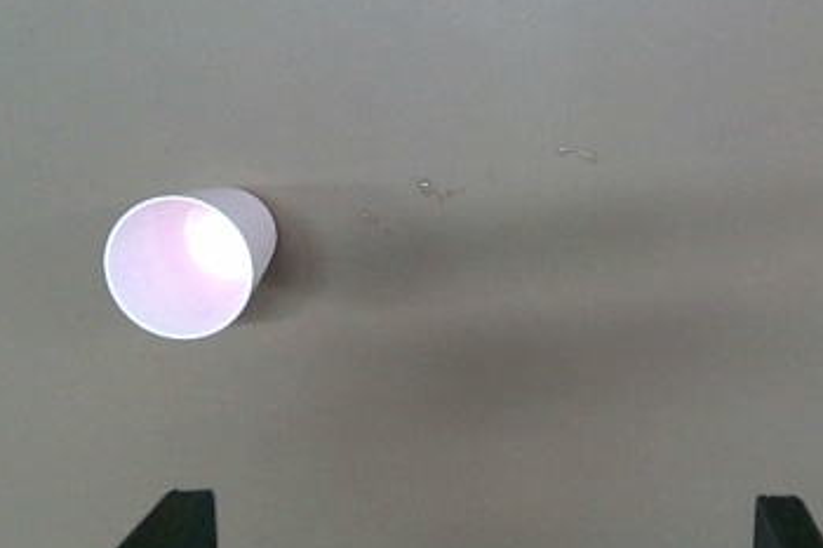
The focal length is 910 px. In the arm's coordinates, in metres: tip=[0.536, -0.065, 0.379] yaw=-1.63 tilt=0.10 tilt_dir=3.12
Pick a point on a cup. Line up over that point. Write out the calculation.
Cup: pixel (189, 255)
Spot straight below the gripper: (527, 155)
Error right in the image ≈ -0.198 m
Error up in the image ≈ -0.051 m
Image right, in the arm's axes = (cos(yaw), sin(yaw)) = (cos(-1.63), sin(-1.63)) = (-0.059, -0.998)
Image up, in the arm's axes = (-sin(yaw), cos(yaw)) = (0.998, -0.059)
Move = error right × image right + error up × image up = -0.198 × (-0.059, -0.998) + (-0.051) × (0.998, -0.059) = (-0.039, 0.201) m
New position = tip + move = (0.536, -0.065) + (-0.039, 0.201) = (0.497, 0.136) m
Length of the move = √((-0.039)² + 0.201²) = 0.205 m
Lined up before moving (within 0.02 m)? 0.205 ≥ 0.02, so no
